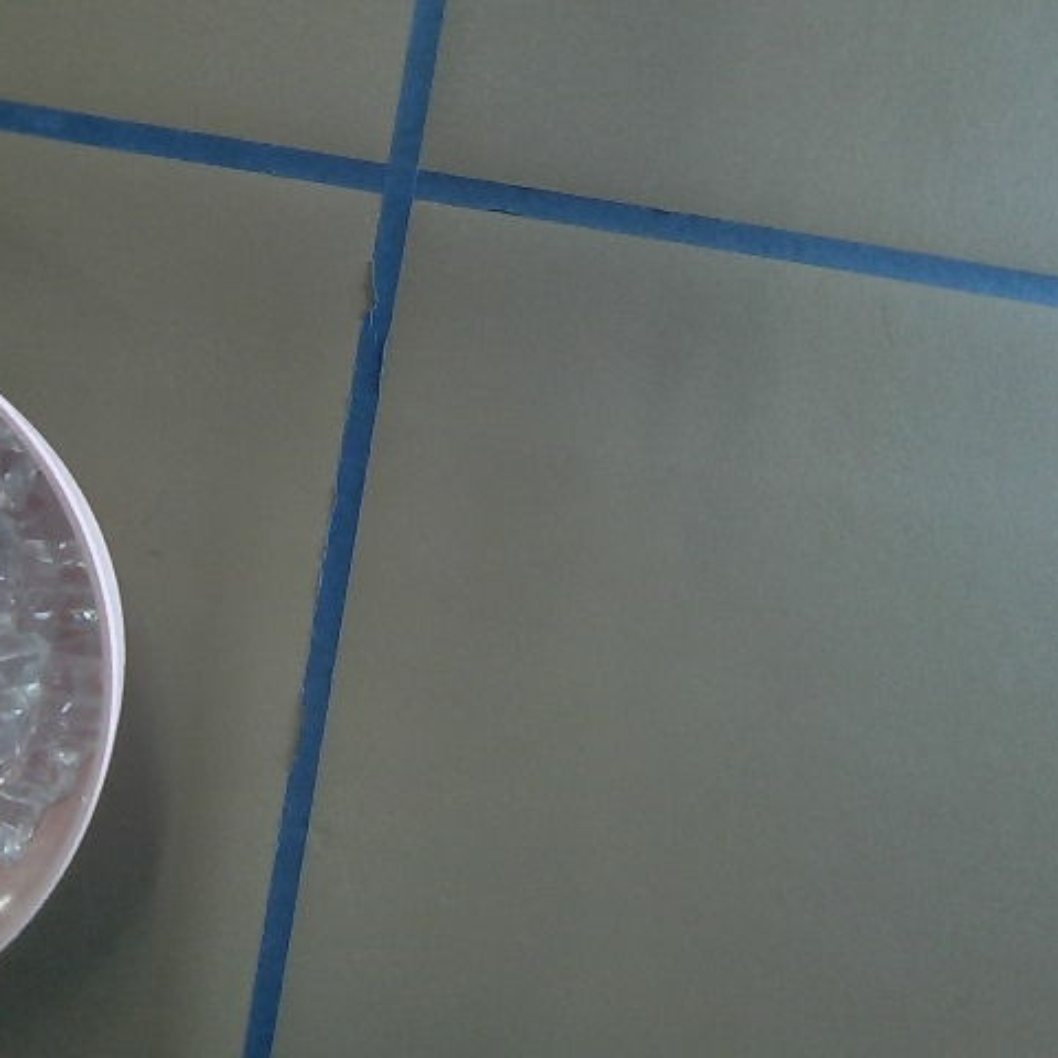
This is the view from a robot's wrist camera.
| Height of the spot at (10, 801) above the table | 5.1 centimetres |
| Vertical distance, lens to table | 35.4 centimetres |
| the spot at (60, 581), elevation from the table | 5.4 centimetres |
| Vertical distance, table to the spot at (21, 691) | 5.5 centimetres |
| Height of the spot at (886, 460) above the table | 0.0 centimetres |
